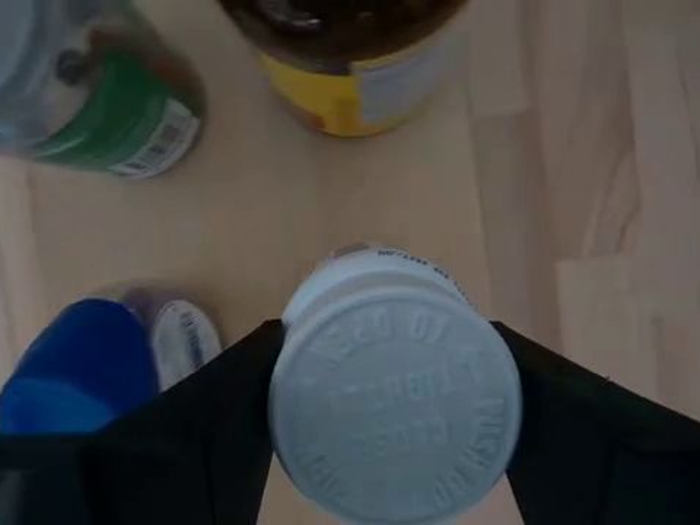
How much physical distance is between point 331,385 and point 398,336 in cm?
1.5

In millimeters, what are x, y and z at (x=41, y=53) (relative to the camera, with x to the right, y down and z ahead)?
(-72, -49, 109)

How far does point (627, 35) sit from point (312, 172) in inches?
6.85

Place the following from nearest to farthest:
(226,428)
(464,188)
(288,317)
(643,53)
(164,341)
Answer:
(226,428) < (288,317) < (164,341) < (464,188) < (643,53)

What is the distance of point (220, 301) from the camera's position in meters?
0.209

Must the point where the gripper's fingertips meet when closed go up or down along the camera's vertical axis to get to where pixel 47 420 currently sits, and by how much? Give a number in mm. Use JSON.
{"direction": "down", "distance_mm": 20}

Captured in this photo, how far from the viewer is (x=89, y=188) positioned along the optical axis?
8.25 inches

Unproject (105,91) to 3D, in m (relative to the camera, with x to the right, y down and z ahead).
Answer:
(-0.069, -0.048, 0.132)

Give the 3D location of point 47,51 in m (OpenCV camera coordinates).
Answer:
(-0.071, -0.050, 0.110)

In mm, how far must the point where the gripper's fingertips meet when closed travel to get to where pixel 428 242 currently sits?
103

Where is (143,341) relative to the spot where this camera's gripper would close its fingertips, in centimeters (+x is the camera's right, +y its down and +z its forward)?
(-7.0, 0.4, 3.1)

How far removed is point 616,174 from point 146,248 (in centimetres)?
23.1

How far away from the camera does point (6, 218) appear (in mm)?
254

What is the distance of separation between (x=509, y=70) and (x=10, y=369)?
31.5 cm

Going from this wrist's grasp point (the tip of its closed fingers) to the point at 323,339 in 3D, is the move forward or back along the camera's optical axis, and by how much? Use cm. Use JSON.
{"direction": "back", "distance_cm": 2.8}

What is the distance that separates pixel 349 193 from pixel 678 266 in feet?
0.577

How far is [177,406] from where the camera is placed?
6.6cm

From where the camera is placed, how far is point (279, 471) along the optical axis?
213 mm

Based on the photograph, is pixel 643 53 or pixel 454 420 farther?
pixel 643 53

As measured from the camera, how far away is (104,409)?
0.120 meters

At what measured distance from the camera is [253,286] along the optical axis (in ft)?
0.684

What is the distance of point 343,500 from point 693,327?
0.241 m

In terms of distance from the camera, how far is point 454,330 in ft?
0.267

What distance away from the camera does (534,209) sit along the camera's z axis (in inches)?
9.57

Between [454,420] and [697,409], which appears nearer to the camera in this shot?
[454,420]

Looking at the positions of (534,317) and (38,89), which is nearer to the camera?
(38,89)

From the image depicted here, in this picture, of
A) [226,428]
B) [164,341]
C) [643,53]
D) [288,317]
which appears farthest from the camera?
[643,53]
